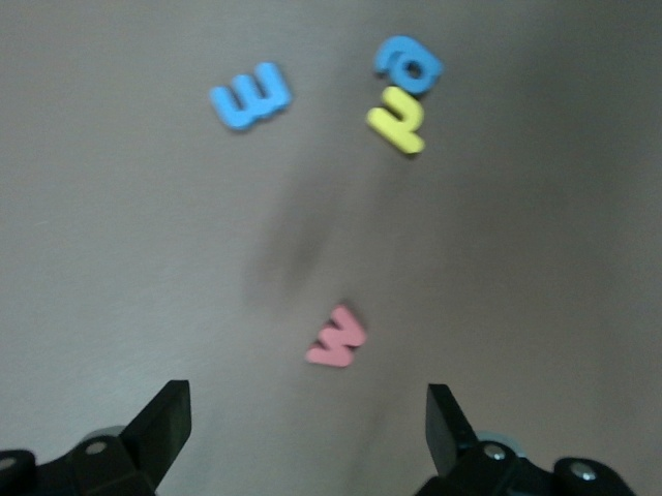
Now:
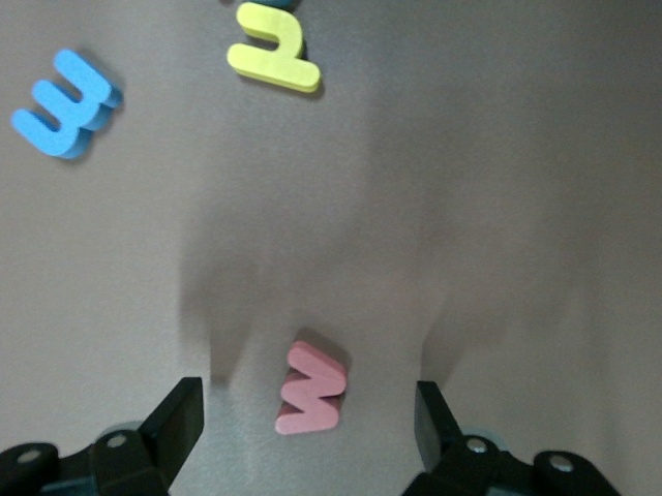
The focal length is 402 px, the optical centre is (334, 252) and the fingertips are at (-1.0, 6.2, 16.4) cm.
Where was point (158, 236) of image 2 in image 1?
[267, 202]
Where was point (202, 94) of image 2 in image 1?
[340, 127]
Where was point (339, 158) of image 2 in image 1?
[410, 200]
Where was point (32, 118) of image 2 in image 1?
[226, 96]
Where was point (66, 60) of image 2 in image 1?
[267, 70]
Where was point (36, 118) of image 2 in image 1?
[229, 97]
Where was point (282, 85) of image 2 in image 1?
[394, 144]
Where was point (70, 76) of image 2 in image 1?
[266, 81]
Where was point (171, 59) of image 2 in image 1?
[330, 99]
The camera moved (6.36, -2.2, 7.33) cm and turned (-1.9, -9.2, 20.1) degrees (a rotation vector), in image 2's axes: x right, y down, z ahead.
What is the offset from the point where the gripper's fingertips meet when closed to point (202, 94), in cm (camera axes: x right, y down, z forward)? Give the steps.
Match in image 1: (340, 127)
Lens distortion: small
Corrected for the turn = (340, 127) rotated by (1.9, 9.2, -20.1) degrees = (358, 106)
Shift in x = 358 - 202 = 156 px
Pixels from centre = 358 - 334 = 24 px
Depth = (focal length · move right - pixels from centre · move ahead) / shift = (402 · 6.36 - 24 · 7.33) / 156 = (2556.72 - 175.92) / 156 = 2380.8 / 156 = 15.3 cm
Right of the camera = (x - centre x) · depth / focal length = (202 - 334) · 15.3 / 402 = -5.0 cm
Down from the camera = (y - centre y) · depth / focal length = (94 - 252) · 15.3 / 402 = -6.0 cm
Offset = (right, down, depth) - fingertips = (-5.0, -6.0, 15.3) - (-1.0, 6.2, 16.4) = (-4.0, -12.2, -1.1) cm
Between the fingers? no
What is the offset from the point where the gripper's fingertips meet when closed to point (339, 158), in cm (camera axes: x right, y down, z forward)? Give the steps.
Match in image 1: (410, 200)
Lens distortion: small
Corrected for the turn = (410, 200) rotated by (1.9, 9.2, -20.1) degrees = (452, 149)
Shift in x = 452 - 339 = 113 px
Pixels from centre = 452 - 334 = 118 px
Depth = (focal length · move right - pixels from centre · move ahead) / shift = (402 · 6.36 - 118 · 7.33) / 113 = (2556.72 - 864.94) / 113 = 1691.78 / 113 = 15.0 cm
Right of the camera = (x - centre x) · depth / focal length = (339 - 334) · 15.0 / 402 = 0.2 cm
Down from the camera = (y - centre y) · depth / focal length = (158 - 252) · 15.0 / 402 = -3.5 cm
Offset = (right, down, depth) - fingertips = (0.2, -3.5, 15.0) - (-1.0, 6.2, 16.4) = (1.2, -9.7, -1.4) cm
Between the fingers? no
